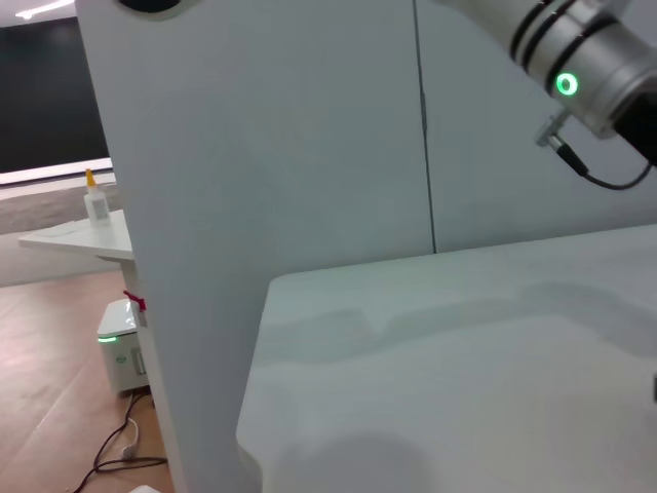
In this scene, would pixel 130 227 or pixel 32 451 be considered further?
pixel 32 451

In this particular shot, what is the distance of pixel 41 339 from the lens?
3097 mm

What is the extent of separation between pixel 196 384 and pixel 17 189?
483.0 centimetres

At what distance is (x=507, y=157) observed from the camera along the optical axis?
80.4cm

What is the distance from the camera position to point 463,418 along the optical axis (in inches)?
17.64

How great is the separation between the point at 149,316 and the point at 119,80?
30.5 cm

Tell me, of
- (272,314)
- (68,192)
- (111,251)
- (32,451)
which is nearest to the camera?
(272,314)

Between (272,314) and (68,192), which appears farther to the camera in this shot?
(68,192)

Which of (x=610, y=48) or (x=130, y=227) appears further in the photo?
(x=130, y=227)

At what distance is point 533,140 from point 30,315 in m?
3.314

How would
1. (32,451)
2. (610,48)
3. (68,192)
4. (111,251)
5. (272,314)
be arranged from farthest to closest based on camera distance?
(68,192) > (32,451) > (111,251) > (272,314) > (610,48)

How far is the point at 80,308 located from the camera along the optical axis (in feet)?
11.410

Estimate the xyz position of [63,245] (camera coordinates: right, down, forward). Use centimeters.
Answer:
(-59.4, -0.5, 136.7)

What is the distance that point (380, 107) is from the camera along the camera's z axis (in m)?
0.773

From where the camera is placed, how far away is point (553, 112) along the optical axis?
0.791 meters

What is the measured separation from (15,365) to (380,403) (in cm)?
281.6

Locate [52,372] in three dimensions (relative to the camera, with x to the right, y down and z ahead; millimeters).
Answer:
(-1228, 540, 2729)

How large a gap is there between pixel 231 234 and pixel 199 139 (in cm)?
12.8

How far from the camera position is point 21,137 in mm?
4530

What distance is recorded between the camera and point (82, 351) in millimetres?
2908

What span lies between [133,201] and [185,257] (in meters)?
0.095

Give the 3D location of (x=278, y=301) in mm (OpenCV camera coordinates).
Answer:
(-64, 60, 701)

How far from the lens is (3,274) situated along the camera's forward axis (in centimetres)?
431.6
